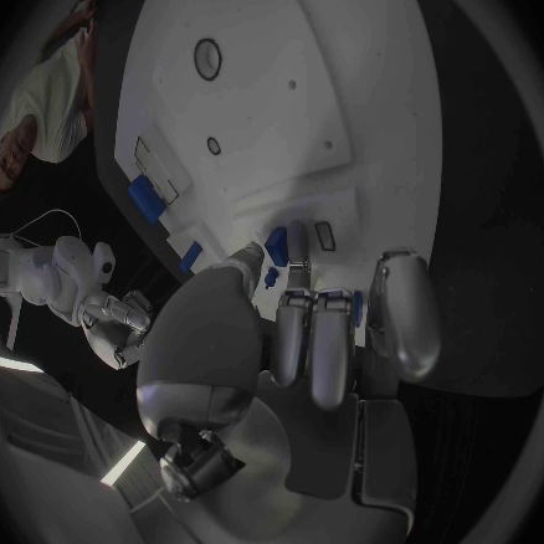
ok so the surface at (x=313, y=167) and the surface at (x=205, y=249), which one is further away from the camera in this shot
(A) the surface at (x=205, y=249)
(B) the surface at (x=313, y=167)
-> A
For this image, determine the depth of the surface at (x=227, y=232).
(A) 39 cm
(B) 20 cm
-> B
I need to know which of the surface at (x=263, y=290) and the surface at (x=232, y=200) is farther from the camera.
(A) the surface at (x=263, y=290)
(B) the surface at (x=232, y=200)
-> A
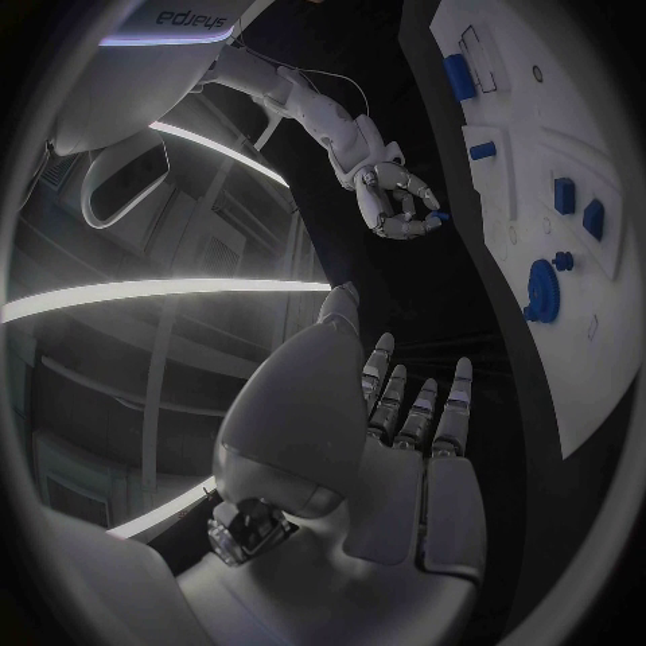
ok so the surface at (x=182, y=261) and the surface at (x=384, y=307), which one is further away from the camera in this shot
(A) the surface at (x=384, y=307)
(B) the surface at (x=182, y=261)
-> B
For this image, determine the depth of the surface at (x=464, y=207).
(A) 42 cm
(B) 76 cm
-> A
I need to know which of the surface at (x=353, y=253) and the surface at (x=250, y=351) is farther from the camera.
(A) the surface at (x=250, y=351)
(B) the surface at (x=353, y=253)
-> A
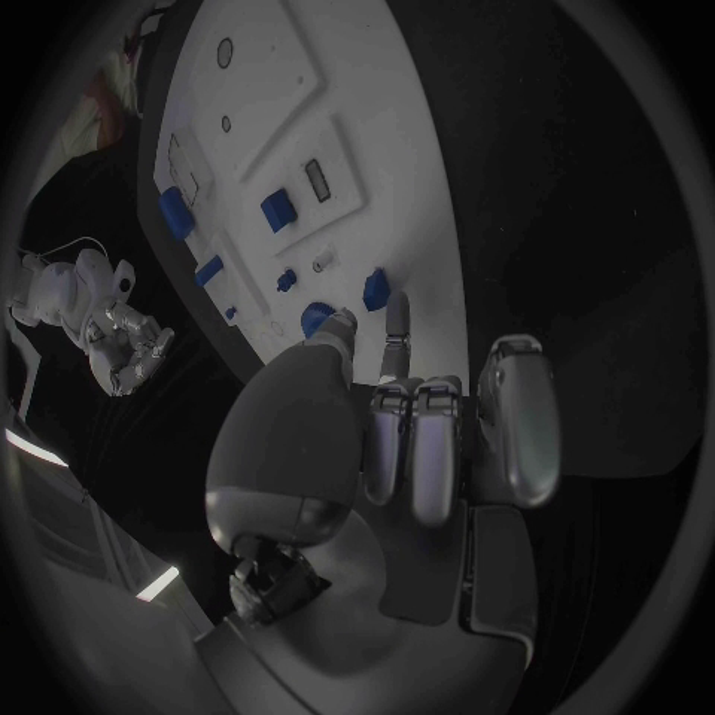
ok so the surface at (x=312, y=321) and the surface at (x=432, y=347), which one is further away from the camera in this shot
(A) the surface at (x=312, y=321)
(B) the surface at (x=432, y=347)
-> A
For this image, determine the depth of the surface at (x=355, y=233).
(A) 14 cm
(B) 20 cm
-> A
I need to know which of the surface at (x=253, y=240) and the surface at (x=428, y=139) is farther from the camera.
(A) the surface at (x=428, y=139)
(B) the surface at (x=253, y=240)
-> B
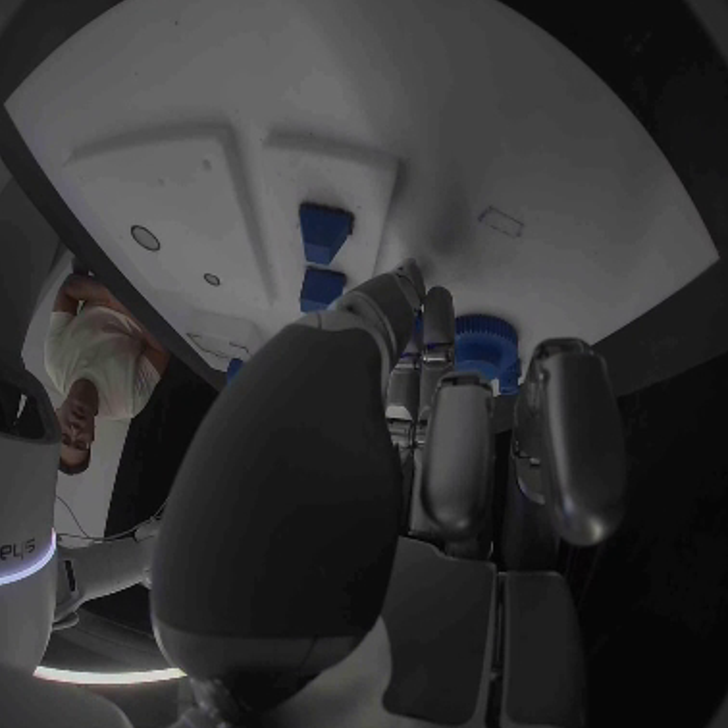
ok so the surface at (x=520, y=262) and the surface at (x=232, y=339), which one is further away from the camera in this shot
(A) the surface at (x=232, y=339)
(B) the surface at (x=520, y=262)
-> A
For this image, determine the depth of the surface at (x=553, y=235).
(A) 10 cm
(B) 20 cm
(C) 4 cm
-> A
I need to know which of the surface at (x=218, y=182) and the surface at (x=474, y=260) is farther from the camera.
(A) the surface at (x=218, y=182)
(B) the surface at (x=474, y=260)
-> B
